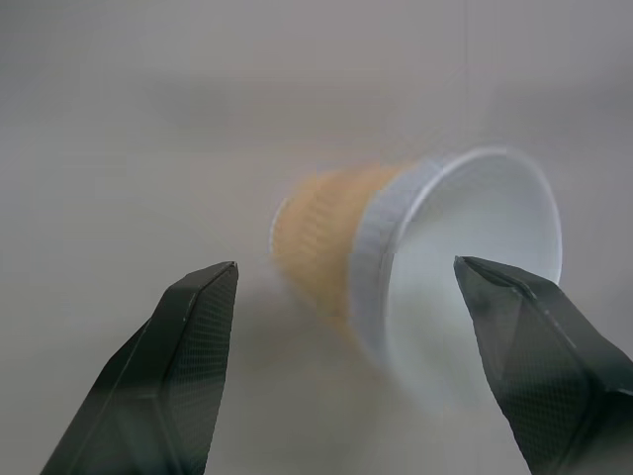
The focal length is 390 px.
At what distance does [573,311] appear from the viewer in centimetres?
6.7

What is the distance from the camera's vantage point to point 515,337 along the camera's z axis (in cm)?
7.4

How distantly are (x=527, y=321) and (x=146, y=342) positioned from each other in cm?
6.7

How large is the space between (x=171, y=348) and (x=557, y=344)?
6.3cm

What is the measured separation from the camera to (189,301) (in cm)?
7.2

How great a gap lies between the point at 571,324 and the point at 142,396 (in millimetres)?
69

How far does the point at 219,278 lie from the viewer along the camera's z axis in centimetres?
8.6

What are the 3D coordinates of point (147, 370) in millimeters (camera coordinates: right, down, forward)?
(-25, 21, 60)

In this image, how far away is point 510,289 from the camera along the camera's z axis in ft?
0.25

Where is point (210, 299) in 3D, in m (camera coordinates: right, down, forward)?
(-0.021, 0.013, 0.080)

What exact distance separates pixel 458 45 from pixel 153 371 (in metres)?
0.25

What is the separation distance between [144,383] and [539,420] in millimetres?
67

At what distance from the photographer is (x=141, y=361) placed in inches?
2.44

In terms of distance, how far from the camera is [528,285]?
0.07 m

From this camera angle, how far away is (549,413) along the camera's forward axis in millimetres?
65

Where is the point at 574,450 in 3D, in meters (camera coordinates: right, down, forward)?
(0.042, 0.034, 0.061)

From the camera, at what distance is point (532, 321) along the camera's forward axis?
0.07m
